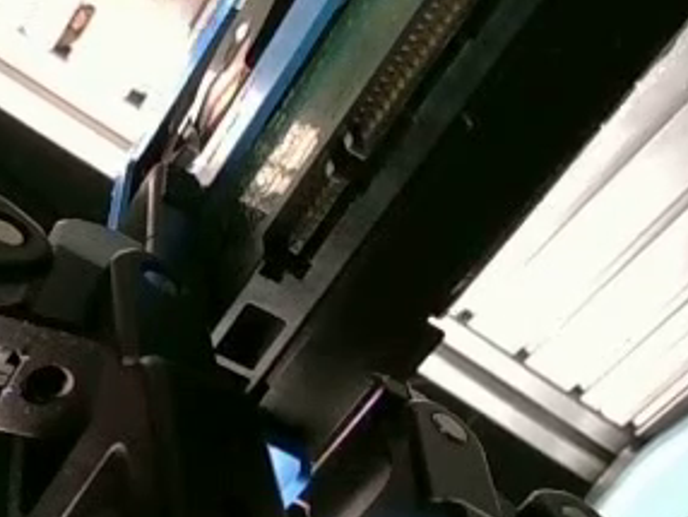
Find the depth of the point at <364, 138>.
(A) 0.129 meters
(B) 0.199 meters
(A) 0.129 meters
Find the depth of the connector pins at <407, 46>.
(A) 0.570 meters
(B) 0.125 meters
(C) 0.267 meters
(B) 0.125 meters
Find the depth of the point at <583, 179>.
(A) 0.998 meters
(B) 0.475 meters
(B) 0.475 meters
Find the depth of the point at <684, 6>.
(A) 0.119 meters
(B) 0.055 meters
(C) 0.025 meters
(A) 0.119 meters
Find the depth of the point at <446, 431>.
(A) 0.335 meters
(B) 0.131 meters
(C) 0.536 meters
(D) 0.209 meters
(B) 0.131 meters
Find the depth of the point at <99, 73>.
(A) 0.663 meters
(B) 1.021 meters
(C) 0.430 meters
(C) 0.430 meters
